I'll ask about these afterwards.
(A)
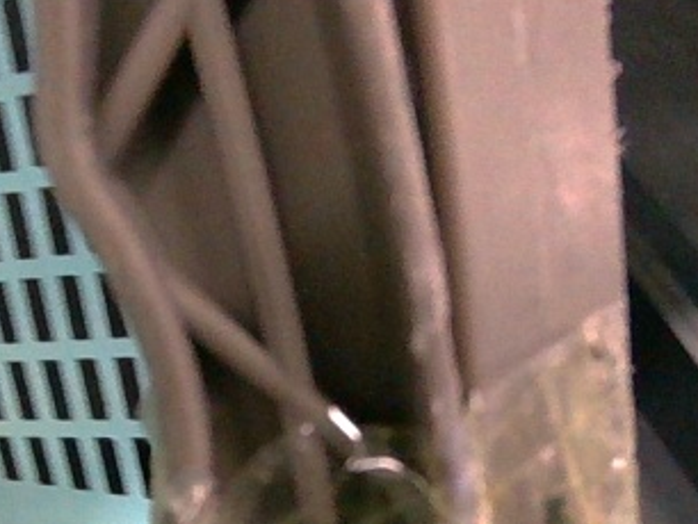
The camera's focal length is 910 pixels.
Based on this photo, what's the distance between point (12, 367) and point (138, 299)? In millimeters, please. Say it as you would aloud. Two hundred forty-one millimetres
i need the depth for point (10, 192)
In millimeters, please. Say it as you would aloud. Two hundred seventy-two millimetres
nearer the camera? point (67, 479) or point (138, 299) Point (138, 299)
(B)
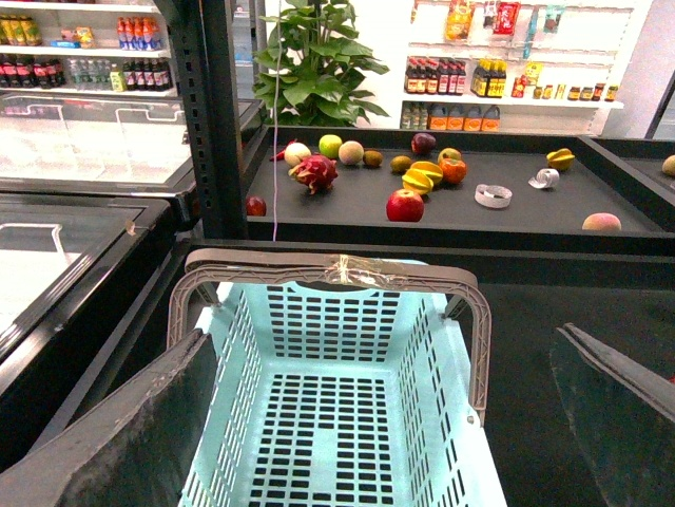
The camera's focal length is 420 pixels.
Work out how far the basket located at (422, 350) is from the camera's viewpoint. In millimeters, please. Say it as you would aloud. Five hundred forty-five millimetres
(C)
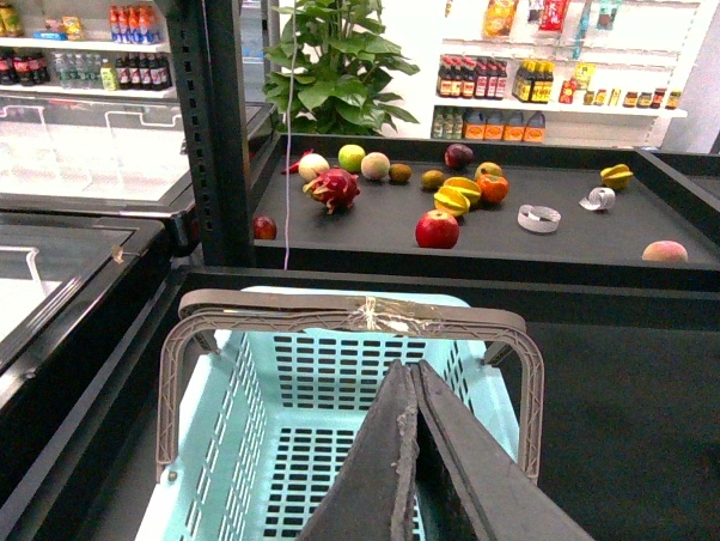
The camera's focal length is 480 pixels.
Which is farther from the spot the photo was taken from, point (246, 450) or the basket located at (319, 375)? The basket located at (319, 375)
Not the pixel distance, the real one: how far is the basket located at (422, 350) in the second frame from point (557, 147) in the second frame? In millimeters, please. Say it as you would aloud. One thousand three hundred ninety-three millimetres
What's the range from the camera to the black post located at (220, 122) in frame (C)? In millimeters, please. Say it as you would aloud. Seven hundred forty-nine millimetres
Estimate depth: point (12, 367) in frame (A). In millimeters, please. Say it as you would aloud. Two hundred eighty-eight millimetres
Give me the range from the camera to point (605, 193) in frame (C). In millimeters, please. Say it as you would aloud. One thousand three hundred twenty-six millimetres
